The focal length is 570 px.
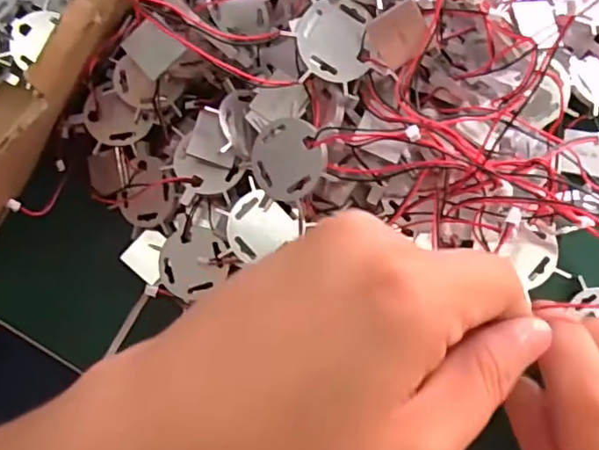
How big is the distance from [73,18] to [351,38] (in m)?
0.102

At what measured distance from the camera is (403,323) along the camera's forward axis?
12.4 cm

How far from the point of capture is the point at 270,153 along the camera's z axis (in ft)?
0.733

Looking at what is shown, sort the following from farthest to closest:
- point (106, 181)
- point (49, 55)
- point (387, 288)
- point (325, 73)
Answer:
point (106, 181) → point (325, 73) → point (49, 55) → point (387, 288)

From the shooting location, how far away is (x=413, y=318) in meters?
0.124

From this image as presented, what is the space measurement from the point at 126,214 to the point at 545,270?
0.184m

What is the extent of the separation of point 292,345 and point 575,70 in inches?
7.91

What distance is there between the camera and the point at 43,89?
20.3cm

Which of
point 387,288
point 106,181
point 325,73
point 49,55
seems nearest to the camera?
point 387,288

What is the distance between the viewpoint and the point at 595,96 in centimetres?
25.1

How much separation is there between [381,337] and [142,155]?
0.172m

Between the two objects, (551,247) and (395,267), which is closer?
(395,267)

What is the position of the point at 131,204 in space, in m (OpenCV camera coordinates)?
(-0.076, -0.010, 0.260)

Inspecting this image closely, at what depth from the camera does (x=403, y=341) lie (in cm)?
12.4

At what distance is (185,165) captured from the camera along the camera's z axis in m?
0.247

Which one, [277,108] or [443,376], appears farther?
[277,108]

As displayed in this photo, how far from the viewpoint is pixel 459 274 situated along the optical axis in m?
0.136

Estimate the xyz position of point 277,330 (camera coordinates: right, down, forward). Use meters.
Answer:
(-0.005, 0.025, 0.136)

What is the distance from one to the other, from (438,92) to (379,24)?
4.0 centimetres

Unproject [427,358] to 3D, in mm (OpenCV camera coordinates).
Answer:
(28, 29, 126)

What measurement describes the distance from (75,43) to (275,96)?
77 mm

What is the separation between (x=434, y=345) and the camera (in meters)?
0.127
